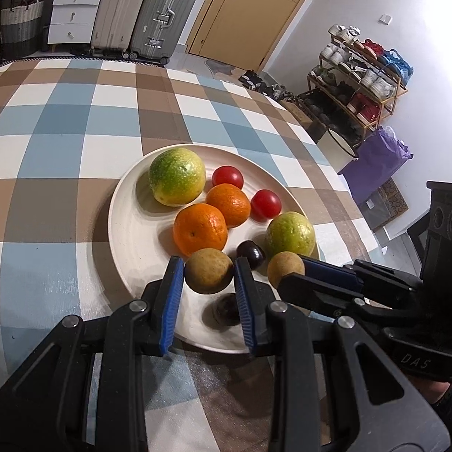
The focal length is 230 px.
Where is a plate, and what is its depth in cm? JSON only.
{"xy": [142, 244], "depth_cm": 16.6}
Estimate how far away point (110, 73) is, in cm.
30.9
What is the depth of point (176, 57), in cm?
171.9
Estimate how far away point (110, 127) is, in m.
0.233
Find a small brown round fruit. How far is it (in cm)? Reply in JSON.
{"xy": [207, 269], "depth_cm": 11.7}
